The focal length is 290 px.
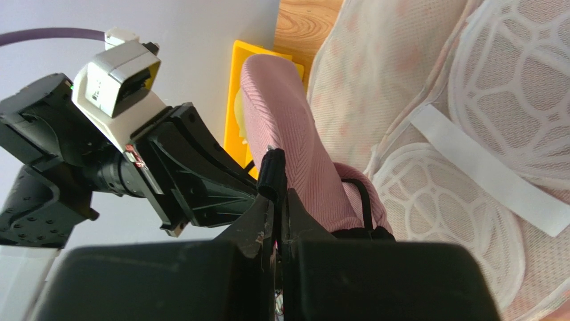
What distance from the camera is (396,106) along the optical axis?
31.3 centimetres

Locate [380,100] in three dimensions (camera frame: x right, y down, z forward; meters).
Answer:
(0.115, -0.069, 0.332)

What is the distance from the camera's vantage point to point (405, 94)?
0.982 feet

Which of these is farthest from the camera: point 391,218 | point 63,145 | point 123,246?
point 391,218

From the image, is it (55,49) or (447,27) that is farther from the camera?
(55,49)

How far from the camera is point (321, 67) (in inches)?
17.21

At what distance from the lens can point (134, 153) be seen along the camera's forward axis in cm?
20.7

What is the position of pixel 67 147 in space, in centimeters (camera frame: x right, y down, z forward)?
(-17.6, -1.0, 23.5)

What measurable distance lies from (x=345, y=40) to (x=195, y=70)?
38.0 cm

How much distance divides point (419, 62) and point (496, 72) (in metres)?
0.075

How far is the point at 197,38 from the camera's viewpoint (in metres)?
0.611

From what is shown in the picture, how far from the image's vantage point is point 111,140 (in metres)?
0.208

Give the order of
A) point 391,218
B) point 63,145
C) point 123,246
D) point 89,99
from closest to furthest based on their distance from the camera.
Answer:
point 123,246
point 89,99
point 63,145
point 391,218

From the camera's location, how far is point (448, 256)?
33 mm

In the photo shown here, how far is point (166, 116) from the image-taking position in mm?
228

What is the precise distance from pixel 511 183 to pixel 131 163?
0.943ft

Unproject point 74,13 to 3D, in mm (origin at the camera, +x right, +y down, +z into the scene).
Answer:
(-369, -261, 507)

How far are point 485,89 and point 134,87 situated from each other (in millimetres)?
271

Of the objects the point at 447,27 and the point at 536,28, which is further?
the point at 447,27

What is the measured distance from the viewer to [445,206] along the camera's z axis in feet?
0.860

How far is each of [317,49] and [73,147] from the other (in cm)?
35.2

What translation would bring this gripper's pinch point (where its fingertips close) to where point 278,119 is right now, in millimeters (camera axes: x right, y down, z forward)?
(-1, -39, 7)

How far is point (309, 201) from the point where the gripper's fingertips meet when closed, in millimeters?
22

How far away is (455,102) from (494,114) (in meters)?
0.035

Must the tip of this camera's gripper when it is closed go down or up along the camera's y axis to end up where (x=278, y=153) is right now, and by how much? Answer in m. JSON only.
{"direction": "up", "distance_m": 0.020}

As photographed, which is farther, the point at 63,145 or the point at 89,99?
the point at 63,145

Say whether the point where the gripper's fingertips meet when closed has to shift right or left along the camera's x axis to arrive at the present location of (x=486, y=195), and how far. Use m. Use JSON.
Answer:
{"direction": "right", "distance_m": 0.167}
